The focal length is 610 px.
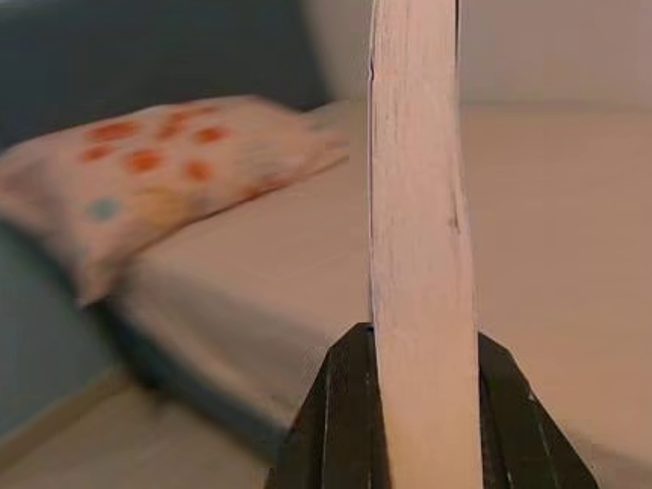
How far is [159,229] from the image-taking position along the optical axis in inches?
44.52

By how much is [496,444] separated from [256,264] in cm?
89.5

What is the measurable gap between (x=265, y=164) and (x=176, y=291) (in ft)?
1.178

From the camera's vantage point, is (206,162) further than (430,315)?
Yes

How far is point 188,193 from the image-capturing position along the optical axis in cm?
115.4

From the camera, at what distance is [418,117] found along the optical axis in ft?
0.306

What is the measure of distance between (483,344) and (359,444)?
0.029 metres

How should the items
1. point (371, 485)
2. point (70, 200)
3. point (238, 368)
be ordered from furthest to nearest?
point (70, 200)
point (238, 368)
point (371, 485)

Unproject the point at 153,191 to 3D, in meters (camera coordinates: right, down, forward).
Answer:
(-0.313, -0.095, 1.129)

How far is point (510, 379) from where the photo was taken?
0.271 ft

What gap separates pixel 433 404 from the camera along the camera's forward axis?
0.242ft

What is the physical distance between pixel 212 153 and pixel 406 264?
1160mm

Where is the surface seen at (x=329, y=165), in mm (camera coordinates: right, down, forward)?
(7, -164, 1293)

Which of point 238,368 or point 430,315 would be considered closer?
point 430,315

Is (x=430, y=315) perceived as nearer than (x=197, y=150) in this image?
Yes

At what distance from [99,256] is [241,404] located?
366mm

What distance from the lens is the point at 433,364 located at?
0.076 metres

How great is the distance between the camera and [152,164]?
116.2cm

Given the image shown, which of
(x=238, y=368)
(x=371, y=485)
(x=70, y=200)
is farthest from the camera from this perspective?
(x=70, y=200)

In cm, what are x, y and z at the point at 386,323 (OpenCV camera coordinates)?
(0.8, 1.0, 7.9)

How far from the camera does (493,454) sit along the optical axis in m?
0.073

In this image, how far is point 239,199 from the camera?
1217 millimetres
